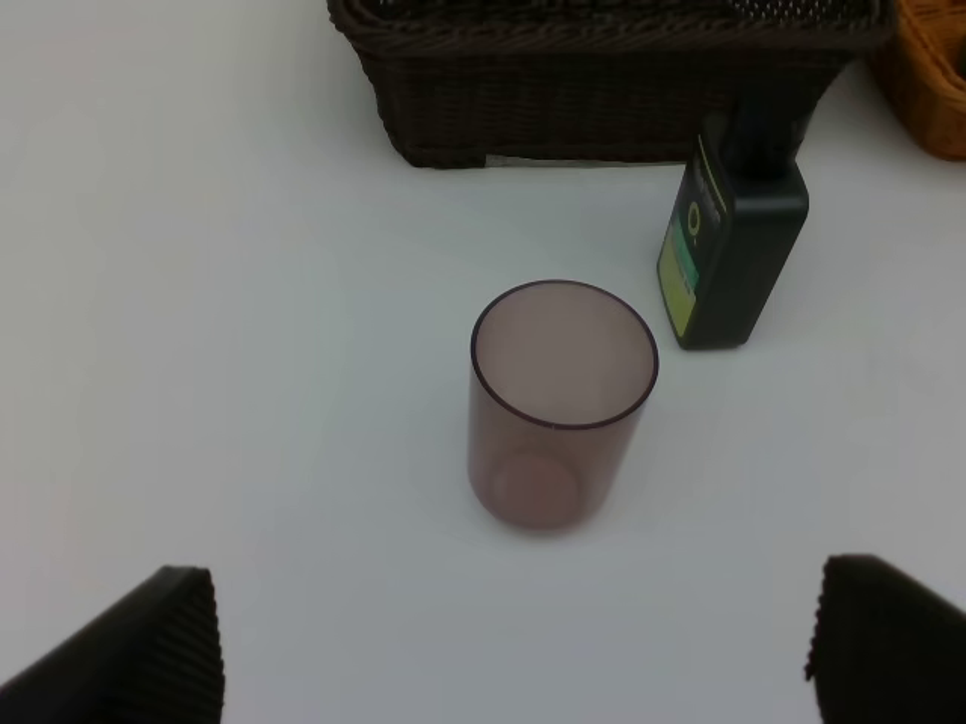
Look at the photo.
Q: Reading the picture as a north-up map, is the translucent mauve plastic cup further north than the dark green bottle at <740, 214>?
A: No
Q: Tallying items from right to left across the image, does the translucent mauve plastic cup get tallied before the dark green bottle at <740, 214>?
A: No
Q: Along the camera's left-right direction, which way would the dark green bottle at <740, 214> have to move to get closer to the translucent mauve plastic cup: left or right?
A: Left
